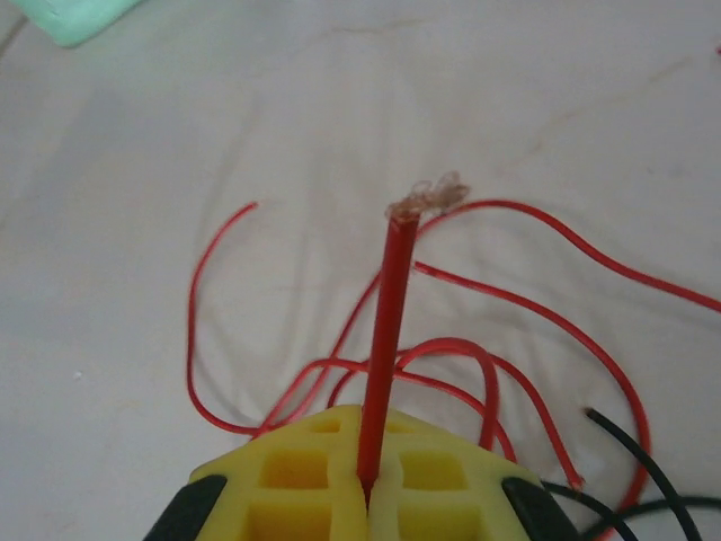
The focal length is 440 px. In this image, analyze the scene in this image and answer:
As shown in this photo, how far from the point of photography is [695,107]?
0.170 meters

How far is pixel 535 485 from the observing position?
63 mm

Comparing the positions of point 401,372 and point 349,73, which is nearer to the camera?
point 401,372

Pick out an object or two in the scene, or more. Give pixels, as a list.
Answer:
- red cable (388, 316)

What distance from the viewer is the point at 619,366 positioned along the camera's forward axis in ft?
0.484

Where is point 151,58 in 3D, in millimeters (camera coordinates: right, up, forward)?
(-161, 165, 341)

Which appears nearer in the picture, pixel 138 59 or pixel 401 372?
pixel 401 372

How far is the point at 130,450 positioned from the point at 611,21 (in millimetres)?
300

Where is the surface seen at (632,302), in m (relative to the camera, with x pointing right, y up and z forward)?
(0.096, -0.011, 0.153)

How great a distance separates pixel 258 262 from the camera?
22.4 cm

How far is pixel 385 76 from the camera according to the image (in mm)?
237

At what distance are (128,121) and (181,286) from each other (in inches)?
6.29

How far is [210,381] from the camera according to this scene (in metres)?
0.208

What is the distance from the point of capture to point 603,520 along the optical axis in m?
0.133

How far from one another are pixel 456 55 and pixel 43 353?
28.8cm

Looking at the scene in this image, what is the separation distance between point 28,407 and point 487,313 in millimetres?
257

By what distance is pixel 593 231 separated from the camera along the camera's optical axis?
0.167 metres
